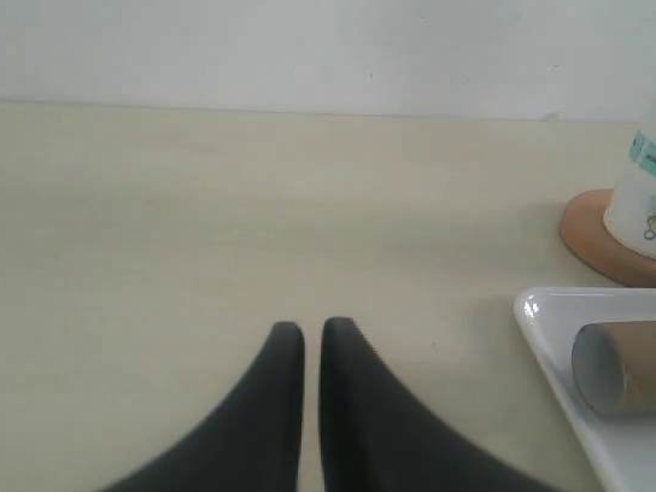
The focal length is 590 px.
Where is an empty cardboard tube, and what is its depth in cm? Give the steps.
Position in the image: (652, 364)
Edge pixels: (634, 322), (638, 416)
Size in the image = sqrt((638 - 634)^2 + (416 - 322)^2) = 94 px
True size: about 4.8 cm
Depth = focal length * true size / size in the image = 590 * 4.8 / 94 = 30.1 cm
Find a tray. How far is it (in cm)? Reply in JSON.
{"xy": [537, 318], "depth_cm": 39.6}
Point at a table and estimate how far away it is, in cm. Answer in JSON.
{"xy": [171, 210], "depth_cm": 48.5}
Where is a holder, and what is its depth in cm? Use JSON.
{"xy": [587, 234], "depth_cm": 46.6}
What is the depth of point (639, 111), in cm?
69.6
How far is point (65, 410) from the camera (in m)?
0.315
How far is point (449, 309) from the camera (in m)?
0.403
